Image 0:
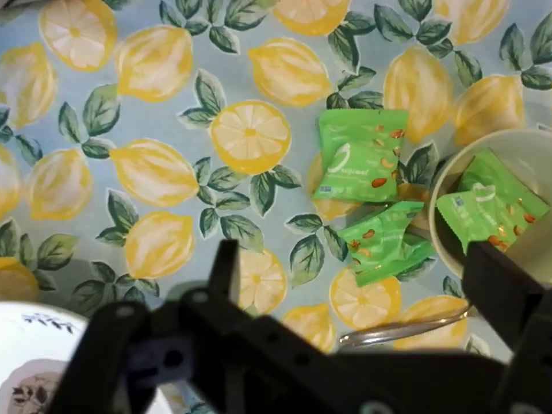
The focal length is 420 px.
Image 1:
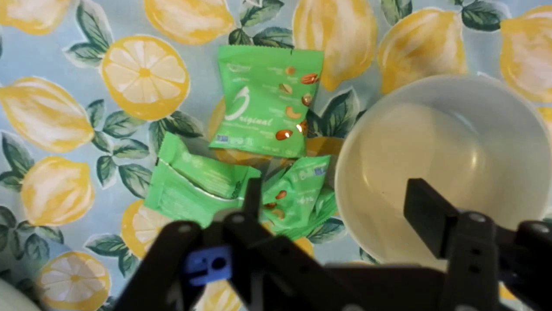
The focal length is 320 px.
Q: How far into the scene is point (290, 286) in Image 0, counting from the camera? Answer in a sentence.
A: The camera's distance to point (290, 286) in Image 0 comes out to 46.0 cm.
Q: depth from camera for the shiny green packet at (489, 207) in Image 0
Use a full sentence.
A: The depth at the shiny green packet at (489, 207) in Image 0 is 39.0 cm.
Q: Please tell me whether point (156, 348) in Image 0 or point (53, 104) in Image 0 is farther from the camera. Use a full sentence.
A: Given point (156, 348) in Image 0 and point (53, 104) in Image 0, the farther one from the lens is point (53, 104) in Image 0.
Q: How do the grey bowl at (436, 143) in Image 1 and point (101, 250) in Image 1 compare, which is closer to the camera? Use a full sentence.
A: Of the grey bowl at (436, 143) in Image 1 and point (101, 250) in Image 1, the one in front from the camera's view is the grey bowl at (436, 143) in Image 1.
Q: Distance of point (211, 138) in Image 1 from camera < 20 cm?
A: No.
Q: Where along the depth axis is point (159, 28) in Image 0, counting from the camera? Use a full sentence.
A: Seen from the camera, point (159, 28) in Image 0 lies at a depth of 41.6 cm.
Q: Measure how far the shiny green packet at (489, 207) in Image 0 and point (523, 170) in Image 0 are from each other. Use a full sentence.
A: As the crow flies, the shiny green packet at (489, 207) in Image 0 to point (523, 170) in Image 0 is 6.5 cm.
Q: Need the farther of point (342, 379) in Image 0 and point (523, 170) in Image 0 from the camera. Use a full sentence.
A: Seen from the camera, of point (342, 379) in Image 0 and point (523, 170) in Image 0 the further one is point (523, 170) in Image 0.
